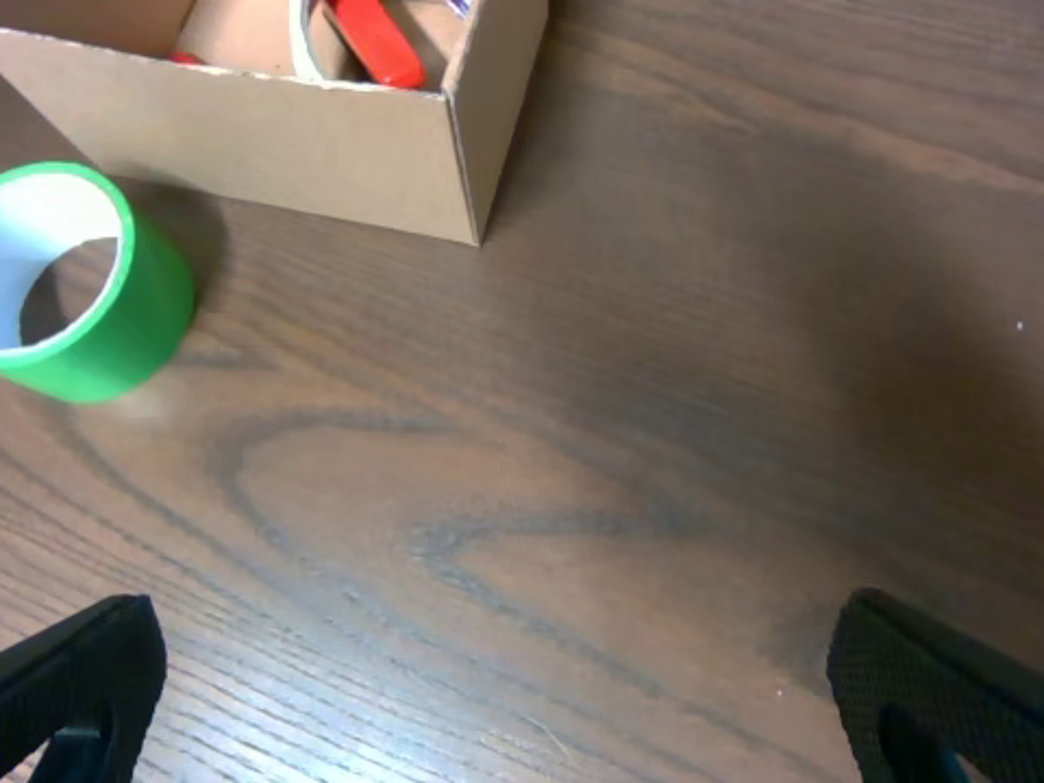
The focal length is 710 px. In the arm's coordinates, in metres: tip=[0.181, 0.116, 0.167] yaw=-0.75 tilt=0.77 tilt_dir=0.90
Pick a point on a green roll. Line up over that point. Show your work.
Green roll: at (51, 207)
Going straight down, the gripper lands at: (529, 639)
Offset right in the picture ≈ -0.205 m
Offset up in the picture ≈ 0.173 m
Picture right, in the arm's axes = (cos(yaw), sin(yaw)) = (cos(-0.75), sin(-0.75)) = (0.732, -0.682)
Picture up, in the arm's axes = (-sin(yaw), cos(yaw)) = (0.682, 0.732)
Move = offset right * picture right + offset up * picture up = -0.205 * (0.732, -0.682) + 0.173 * (0.682, 0.732) = (-0.032, 0.266) m
Goal = tip + move = (0.181, 0.116) + (-0.032, 0.266) = (0.149, 0.382) m
Distance to move = sqrt((-0.032)^2 + 0.266^2) = 0.268 m
Lined up before the move (within 0.02 m)? 0.268 >= 0.02, so no
